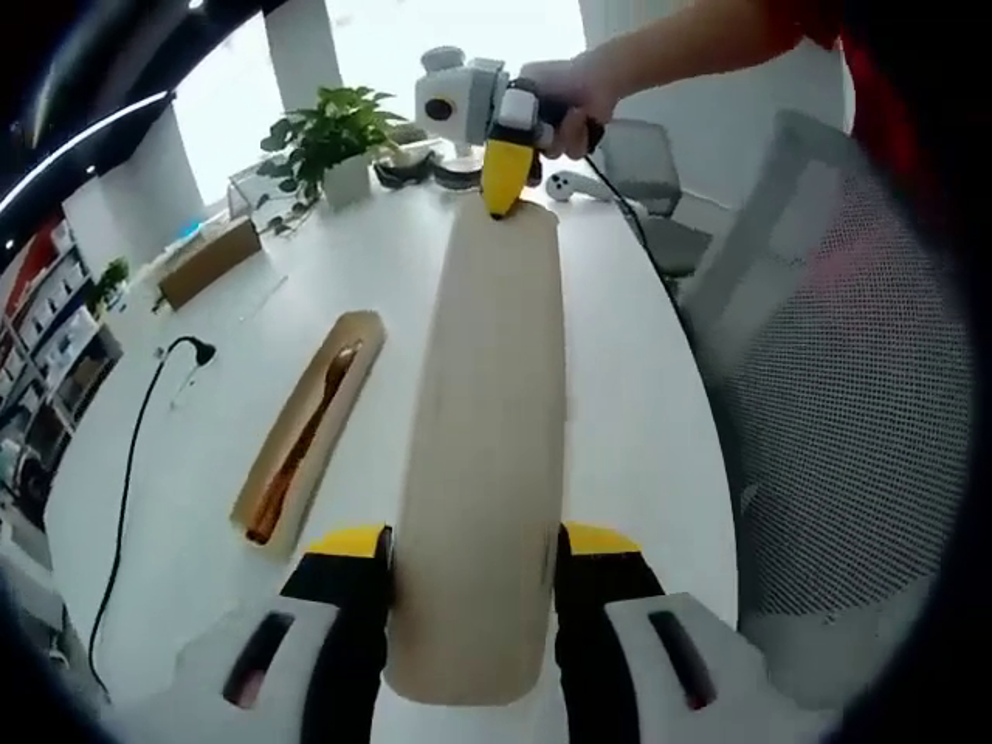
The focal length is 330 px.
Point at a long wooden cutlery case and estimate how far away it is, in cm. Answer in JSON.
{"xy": [307, 431], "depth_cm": 23.6}
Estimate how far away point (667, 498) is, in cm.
17.8
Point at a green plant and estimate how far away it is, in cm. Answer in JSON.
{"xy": [329, 137], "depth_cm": 61.5}
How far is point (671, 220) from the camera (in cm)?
127.2
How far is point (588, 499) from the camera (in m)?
0.187
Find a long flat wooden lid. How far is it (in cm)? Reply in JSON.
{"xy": [484, 450], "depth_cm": 10.2}
